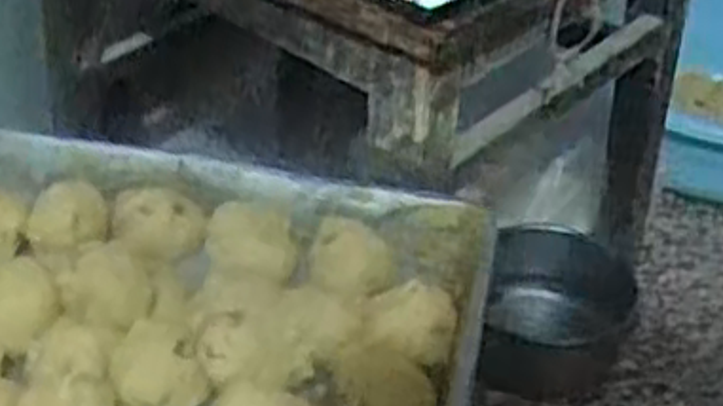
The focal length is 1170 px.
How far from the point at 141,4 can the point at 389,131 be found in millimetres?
585

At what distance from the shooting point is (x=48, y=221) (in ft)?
2.27

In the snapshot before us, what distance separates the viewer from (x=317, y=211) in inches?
28.03

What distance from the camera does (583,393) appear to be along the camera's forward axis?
1008 millimetres

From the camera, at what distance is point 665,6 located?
0.94 m

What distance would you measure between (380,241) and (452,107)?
95 millimetres

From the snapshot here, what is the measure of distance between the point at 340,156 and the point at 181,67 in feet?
0.63

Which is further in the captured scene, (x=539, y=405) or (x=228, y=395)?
(x=539, y=405)

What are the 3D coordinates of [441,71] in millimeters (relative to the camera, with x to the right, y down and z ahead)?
(47, -77, 681)

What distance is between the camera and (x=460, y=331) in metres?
0.63

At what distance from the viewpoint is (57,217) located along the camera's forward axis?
0.69 meters

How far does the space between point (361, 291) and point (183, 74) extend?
628mm

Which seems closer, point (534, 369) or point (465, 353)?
point (465, 353)

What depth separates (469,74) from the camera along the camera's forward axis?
753 mm

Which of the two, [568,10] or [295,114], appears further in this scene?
[295,114]

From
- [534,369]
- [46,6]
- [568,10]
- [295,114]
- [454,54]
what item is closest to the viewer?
[454,54]

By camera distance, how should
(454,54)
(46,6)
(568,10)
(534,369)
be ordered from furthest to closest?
(534,369) > (46,6) > (568,10) > (454,54)

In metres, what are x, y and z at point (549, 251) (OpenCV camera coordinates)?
(0.171, 0.044, 1.062)

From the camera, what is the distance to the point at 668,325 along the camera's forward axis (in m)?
1.08

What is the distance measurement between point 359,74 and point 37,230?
21.5cm

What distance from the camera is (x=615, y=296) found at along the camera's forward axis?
3.571 ft

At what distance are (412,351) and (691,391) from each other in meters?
0.49

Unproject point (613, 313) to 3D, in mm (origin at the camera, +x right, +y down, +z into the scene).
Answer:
(233, 102, 1079)
